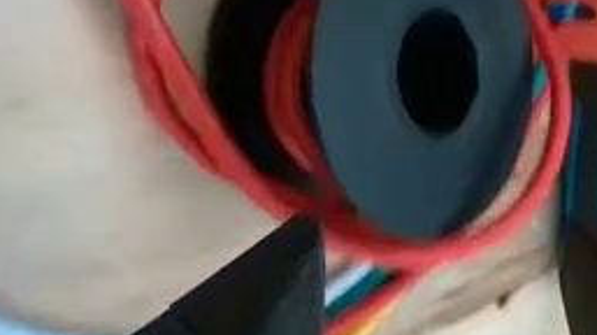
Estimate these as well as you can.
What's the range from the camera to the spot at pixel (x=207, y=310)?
approximately 74 mm
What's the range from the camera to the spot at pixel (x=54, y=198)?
approximately 135 mm
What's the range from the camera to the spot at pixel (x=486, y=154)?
approximately 164 mm
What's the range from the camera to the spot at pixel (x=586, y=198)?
approximately 272 mm
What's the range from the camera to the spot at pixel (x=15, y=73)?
approximately 125 mm
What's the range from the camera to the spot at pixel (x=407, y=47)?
approximately 149 mm
